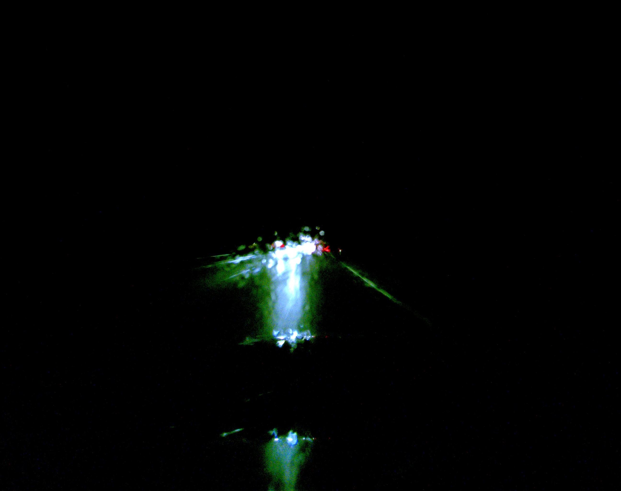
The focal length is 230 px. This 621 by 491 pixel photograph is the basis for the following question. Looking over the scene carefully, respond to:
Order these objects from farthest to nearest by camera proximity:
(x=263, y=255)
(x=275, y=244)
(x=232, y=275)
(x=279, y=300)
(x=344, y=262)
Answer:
(x=275, y=244), (x=263, y=255), (x=344, y=262), (x=232, y=275), (x=279, y=300)

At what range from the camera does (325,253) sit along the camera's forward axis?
94.5 ft

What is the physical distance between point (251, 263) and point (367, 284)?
42.7 ft

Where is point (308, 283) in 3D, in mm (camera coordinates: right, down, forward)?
(-248, 1459, 8629)

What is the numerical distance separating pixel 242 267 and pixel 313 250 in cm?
1232

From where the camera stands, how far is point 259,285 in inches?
334

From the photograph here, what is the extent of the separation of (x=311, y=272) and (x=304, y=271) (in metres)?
0.65

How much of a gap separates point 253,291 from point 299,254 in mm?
21391

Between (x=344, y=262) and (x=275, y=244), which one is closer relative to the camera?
(x=344, y=262)

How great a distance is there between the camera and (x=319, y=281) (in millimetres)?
9059

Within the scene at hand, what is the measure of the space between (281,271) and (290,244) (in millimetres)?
15927

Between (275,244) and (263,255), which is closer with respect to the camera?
(263,255)

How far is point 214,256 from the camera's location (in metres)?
17.3

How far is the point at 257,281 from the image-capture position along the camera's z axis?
9162 millimetres

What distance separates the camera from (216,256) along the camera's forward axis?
17.6 m

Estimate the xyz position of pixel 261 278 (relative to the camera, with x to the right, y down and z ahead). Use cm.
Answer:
(-235, 150, 1014)

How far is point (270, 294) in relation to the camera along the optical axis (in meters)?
6.98

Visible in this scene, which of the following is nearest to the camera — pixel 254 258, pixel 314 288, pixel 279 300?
pixel 279 300

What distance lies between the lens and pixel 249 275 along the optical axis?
38.7 feet

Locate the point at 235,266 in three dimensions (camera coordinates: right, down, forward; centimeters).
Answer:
(-559, 160, 1645)

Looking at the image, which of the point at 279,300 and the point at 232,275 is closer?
the point at 279,300

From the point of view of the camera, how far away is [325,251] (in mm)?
28794

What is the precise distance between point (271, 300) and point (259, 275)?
5.40 meters
